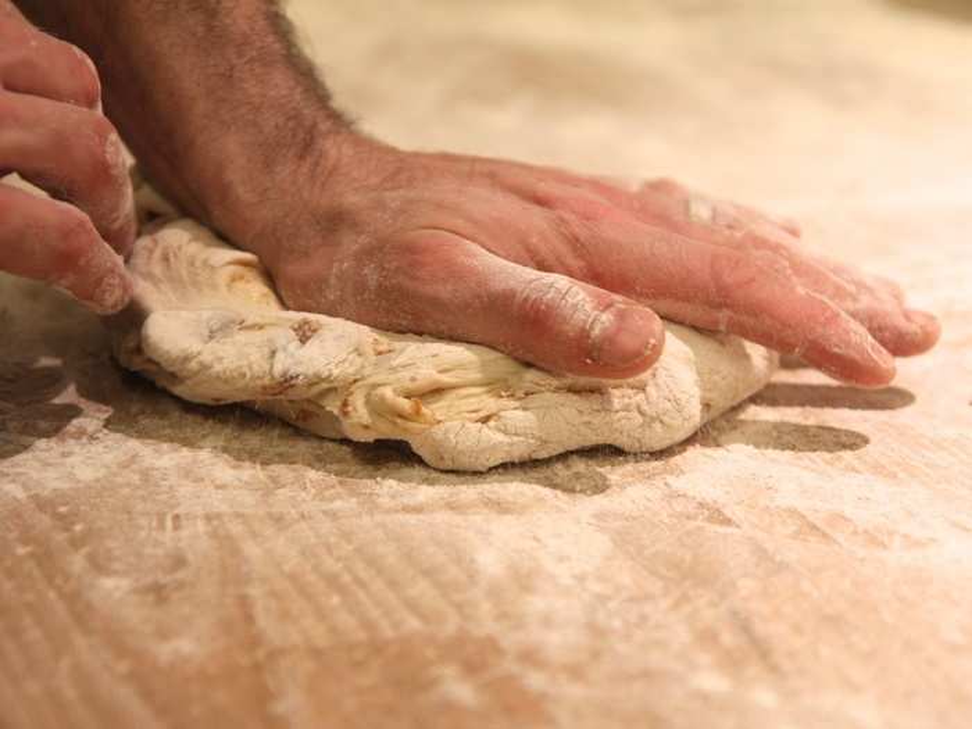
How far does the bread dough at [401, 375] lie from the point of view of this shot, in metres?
About 0.413 metres from the camera.
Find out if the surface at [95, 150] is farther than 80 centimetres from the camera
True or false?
False.
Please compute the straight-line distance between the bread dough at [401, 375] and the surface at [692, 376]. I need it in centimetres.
Around 8.1 centimetres.
